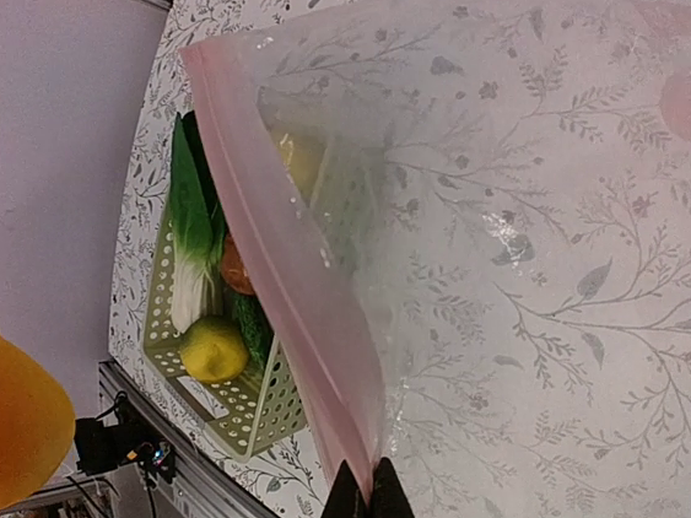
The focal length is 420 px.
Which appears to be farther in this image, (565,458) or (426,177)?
(426,177)

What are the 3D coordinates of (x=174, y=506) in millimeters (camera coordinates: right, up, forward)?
(-284, -405, 568)

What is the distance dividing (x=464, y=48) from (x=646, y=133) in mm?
158

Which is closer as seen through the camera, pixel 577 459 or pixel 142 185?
pixel 577 459

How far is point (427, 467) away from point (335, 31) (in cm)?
41.8

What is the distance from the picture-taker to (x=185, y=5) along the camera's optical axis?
1.938 feet

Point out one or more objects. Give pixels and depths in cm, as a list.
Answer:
- zip-top bag [557,273]: 26.0 cm
- zipper [280,273]: 12.6 cm

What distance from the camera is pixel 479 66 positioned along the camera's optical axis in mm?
295

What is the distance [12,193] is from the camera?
21.58 inches

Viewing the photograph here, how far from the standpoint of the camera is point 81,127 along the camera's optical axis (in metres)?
0.62

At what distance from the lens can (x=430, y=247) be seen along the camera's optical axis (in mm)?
320

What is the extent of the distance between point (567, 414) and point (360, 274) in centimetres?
20.3

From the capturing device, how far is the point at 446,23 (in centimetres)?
31.2

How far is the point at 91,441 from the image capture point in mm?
511

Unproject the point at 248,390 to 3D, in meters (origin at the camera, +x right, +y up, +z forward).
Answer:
(-0.105, -0.141, 0.427)

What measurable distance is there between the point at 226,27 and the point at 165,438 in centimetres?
60.9

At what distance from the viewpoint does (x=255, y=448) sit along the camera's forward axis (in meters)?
0.33

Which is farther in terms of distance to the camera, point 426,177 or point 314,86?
point 314,86
